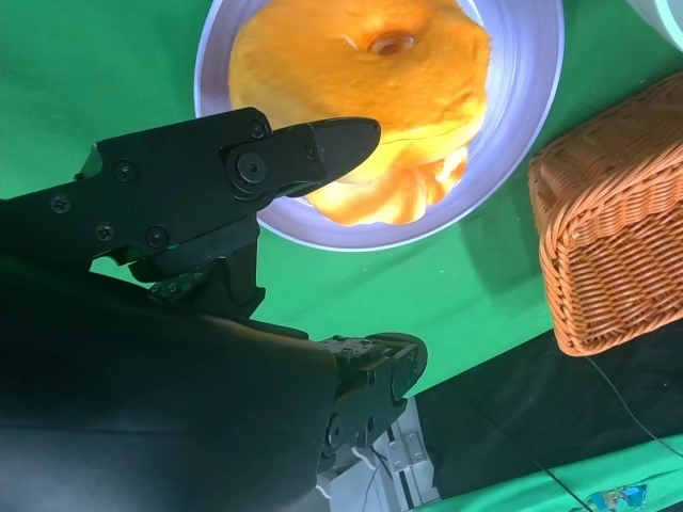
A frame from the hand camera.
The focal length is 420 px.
The spot at pixel x=73, y=81 to the spot at pixel x=308, y=287, how far? Give it in centimetres. Digits only. -> 20.1
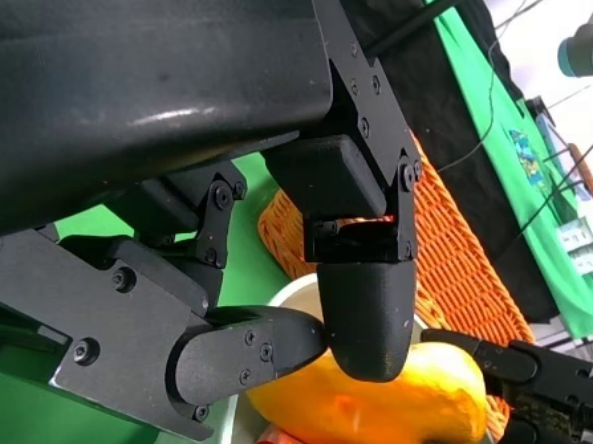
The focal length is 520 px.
The spot at pixel x=472, y=176 to the spot at pixel x=426, y=438, how far? Give it in centimetres. Digits only. -> 74.4
